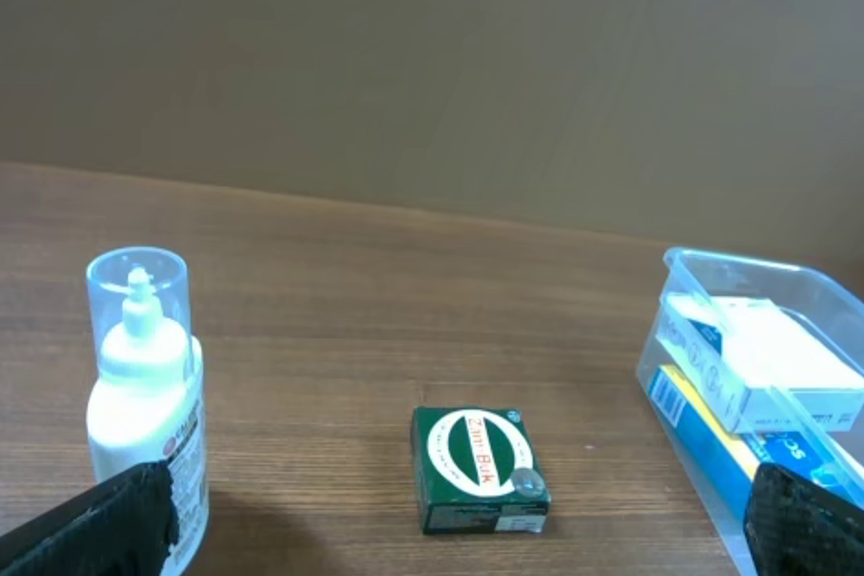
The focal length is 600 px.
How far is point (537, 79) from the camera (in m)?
0.577
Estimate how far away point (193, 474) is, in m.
0.224
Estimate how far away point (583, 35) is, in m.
0.561
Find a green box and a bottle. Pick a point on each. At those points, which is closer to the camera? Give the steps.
Green box: pixel (482, 489), depth ≈ 28.8 cm
Bottle: pixel (147, 408), depth ≈ 19.5 cm
Depths: 19.5 < 28.8
Closer: bottle
